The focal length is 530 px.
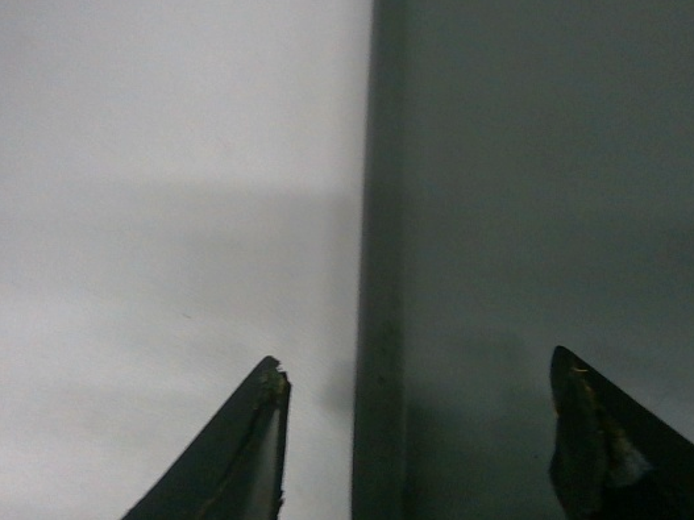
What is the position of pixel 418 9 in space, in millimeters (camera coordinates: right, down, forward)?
(22, -77, 160)

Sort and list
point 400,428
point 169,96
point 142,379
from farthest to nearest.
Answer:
point 169,96, point 142,379, point 400,428

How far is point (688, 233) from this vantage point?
0.446ft

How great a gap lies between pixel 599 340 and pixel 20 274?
162 millimetres

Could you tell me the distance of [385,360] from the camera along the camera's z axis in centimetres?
12.9

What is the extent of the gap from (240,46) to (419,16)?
2.30 inches

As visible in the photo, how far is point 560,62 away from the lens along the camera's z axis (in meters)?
0.153

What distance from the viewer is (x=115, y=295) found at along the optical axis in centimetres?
15.4

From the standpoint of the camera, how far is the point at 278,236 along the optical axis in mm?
152

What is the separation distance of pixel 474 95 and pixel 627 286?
6.8 cm

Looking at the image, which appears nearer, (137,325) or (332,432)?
(332,432)

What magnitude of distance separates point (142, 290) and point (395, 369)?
0.076m

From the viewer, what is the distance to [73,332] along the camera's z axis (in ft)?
0.501

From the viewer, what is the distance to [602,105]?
148 mm

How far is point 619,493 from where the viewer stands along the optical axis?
0.253 ft

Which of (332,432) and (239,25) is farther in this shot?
(239,25)

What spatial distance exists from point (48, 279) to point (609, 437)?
15.2 centimetres

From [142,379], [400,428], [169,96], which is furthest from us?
[169,96]

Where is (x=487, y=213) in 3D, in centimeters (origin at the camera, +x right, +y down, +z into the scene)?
(3.9, -1.3, 14.3)

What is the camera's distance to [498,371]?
0.130m

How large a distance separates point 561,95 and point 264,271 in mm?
100

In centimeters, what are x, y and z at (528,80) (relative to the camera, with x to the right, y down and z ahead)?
(5.4, -5.3, 15.3)

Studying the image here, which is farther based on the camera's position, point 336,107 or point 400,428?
point 336,107
